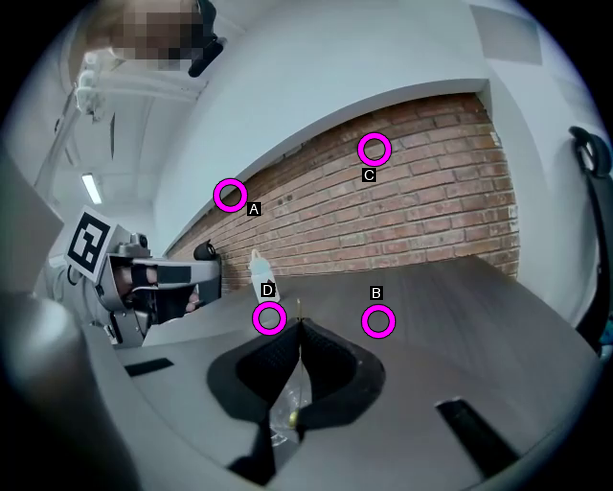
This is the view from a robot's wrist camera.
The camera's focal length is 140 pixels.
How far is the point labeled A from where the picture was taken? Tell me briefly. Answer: Around 102.0 cm.
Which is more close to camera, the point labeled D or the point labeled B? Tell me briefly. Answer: It looks like the point labeled B is nearer.
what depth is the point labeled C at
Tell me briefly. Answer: I'd estimate 50.5 cm.
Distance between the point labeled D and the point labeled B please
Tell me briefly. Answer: Roughly 31.9 cm in a straight line.
